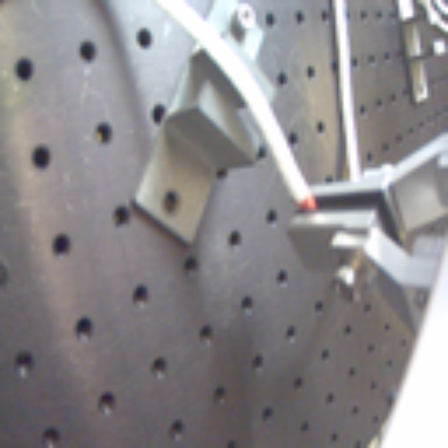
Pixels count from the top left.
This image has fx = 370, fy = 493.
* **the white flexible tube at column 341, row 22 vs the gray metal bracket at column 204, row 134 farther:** The white flexible tube.
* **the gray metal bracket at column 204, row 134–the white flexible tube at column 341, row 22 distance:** 14 cm.
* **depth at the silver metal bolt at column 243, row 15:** 16 cm.
